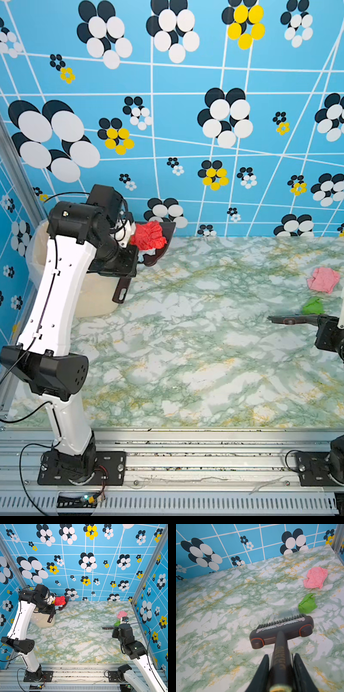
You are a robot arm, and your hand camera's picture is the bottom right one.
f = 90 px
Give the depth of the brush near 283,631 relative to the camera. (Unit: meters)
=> 0.153 m
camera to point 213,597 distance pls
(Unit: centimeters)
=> 55.4 cm
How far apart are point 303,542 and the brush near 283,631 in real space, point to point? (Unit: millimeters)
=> 529 mm
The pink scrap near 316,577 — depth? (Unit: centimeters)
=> 36.0 cm
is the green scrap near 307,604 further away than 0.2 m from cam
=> Yes
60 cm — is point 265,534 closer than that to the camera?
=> Yes
